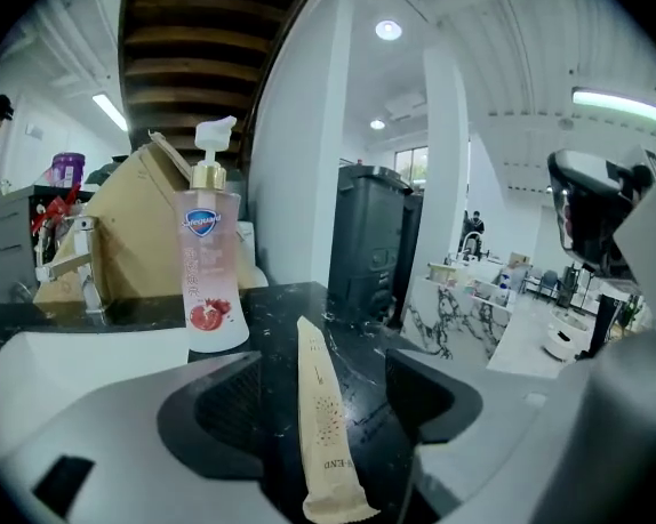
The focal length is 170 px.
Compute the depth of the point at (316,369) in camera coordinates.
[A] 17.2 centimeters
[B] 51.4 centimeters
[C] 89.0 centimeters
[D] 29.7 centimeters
[A]
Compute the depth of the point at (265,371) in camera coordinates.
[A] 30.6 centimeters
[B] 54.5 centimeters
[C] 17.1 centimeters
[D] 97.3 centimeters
[C]
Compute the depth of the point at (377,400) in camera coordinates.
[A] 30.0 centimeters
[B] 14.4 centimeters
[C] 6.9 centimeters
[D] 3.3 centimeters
[B]
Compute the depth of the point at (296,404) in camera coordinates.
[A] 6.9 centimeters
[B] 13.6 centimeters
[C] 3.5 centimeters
[B]
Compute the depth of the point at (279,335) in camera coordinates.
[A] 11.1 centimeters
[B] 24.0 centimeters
[B]
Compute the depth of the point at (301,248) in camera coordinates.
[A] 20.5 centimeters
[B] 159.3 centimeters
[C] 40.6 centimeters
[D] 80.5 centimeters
[D]
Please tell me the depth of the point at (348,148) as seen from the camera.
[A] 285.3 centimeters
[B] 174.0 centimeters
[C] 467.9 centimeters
[C]
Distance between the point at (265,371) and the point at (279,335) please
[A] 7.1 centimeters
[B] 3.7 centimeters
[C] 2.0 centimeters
[A]
